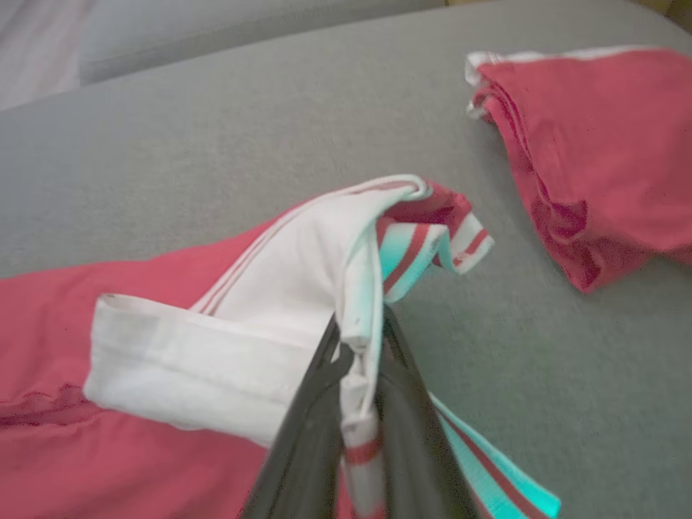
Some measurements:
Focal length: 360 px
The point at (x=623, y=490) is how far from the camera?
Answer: It's about 0.136 metres away.
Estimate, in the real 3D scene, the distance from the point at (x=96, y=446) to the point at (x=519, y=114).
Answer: Roughly 0.271 metres.
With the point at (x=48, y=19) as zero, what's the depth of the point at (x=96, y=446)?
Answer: Looks like -1.397 metres.
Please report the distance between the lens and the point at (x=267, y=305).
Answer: I'd say 0.129 metres.
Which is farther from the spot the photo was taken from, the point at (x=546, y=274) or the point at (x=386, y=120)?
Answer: The point at (x=386, y=120) is farther.
